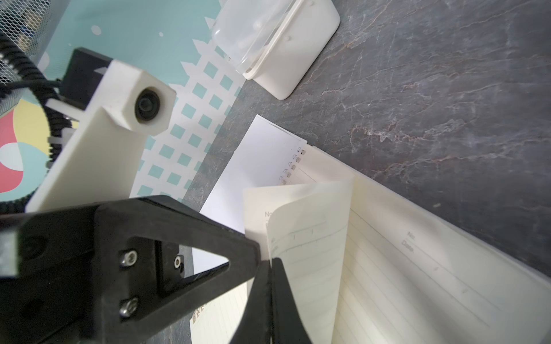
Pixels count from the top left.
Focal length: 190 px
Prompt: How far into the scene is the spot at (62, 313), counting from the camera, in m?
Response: Around 0.086 m.

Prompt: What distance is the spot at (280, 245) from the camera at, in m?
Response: Around 0.101 m.

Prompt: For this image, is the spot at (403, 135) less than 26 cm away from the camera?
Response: Yes.

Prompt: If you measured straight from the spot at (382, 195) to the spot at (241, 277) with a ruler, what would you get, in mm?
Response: Around 117 mm.

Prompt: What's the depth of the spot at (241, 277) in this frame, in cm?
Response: Around 10.1 cm.

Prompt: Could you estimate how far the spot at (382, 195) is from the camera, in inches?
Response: Around 5.8 in.

